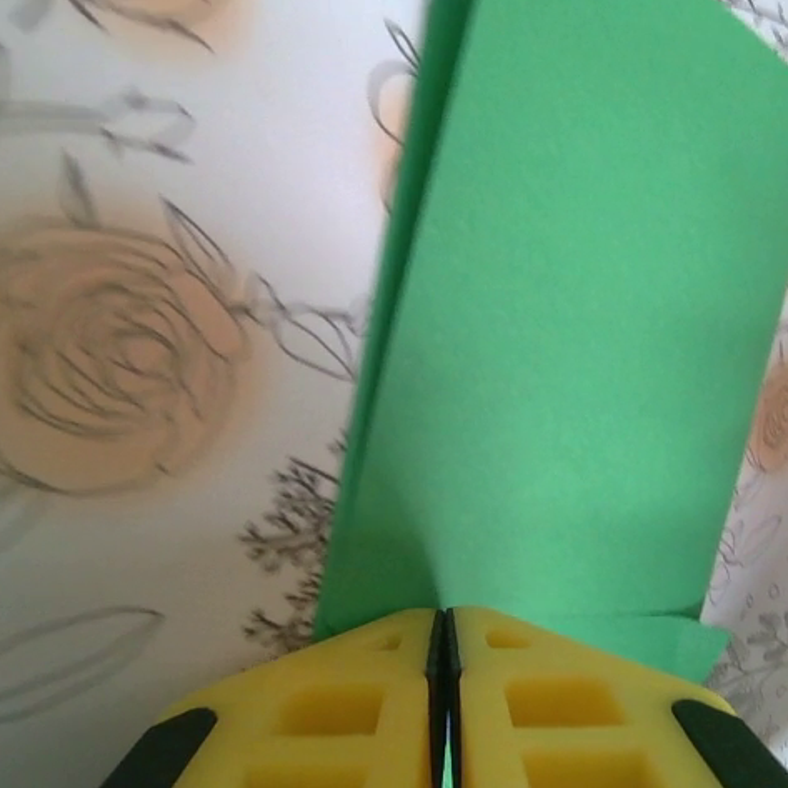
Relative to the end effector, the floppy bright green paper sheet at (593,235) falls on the right.
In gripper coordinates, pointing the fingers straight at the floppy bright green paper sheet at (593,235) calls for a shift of 2.3 cm to the right and 5.1 cm up.
